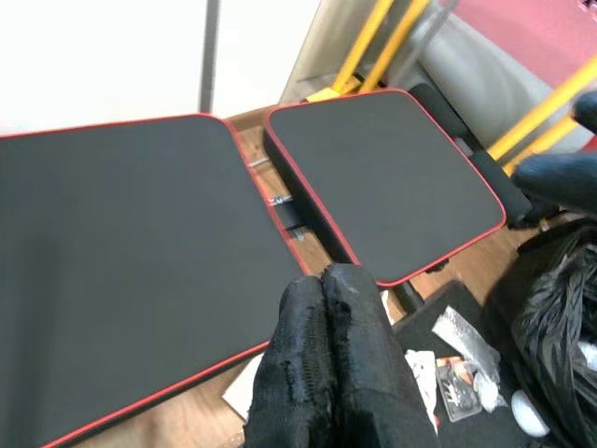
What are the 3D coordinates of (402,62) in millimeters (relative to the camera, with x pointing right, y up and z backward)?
(277, 458, -1050)

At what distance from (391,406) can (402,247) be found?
1.325 ft

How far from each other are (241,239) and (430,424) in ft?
1.038

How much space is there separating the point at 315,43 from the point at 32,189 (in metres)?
0.840

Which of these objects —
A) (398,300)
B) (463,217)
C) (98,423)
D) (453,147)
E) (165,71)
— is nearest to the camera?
(98,423)

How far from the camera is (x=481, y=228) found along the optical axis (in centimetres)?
51.2

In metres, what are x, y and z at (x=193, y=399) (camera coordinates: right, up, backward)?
(-0.195, -0.309, -0.654)

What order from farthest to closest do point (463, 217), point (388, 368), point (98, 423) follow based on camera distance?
point (463, 217), point (98, 423), point (388, 368)

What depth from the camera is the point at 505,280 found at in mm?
988

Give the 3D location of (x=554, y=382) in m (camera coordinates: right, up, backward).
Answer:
(0.512, -0.323, -0.761)

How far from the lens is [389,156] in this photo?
1.732 ft

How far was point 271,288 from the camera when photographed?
34.6 cm

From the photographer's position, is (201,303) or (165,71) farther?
(165,71)

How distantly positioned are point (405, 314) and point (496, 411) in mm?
285

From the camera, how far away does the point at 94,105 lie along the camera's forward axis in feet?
2.217

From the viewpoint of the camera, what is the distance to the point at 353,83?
1.154 meters

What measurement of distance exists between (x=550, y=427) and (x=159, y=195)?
92.7 cm

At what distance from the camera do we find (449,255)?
46.3 cm

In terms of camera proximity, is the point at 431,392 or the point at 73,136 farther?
the point at 431,392

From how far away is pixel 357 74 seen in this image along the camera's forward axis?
119.5 cm

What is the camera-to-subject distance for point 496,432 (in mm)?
798

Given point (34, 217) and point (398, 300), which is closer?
point (34, 217)

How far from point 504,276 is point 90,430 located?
1.031 m
